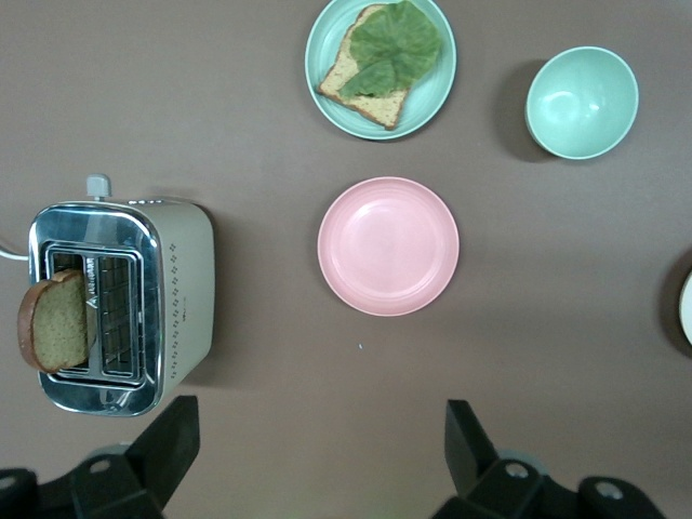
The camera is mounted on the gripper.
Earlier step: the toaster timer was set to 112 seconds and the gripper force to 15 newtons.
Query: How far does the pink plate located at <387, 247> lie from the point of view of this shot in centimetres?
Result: 61.1 cm
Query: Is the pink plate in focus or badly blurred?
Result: In focus
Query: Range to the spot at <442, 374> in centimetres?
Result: 63.8 cm
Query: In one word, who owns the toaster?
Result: Unknown
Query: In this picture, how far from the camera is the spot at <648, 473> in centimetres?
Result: 63.9 cm
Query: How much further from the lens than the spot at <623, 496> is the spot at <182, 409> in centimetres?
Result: 4.5 cm
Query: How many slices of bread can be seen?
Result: Two slices
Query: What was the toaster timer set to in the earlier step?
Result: The toaster timer was set to 112 seconds.
